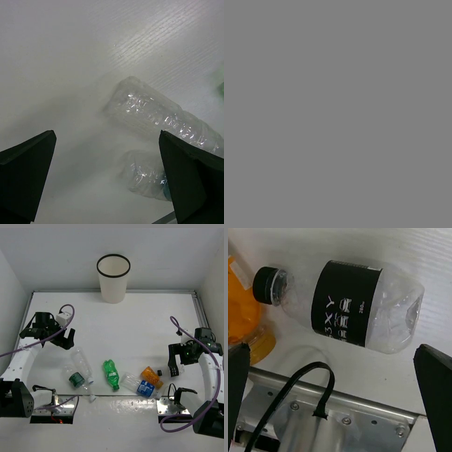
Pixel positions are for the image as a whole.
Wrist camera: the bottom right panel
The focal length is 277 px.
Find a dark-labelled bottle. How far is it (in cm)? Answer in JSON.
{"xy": [349, 307], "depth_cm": 19.7}
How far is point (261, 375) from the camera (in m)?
0.307
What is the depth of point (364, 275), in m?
0.202
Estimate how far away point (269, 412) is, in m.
0.281
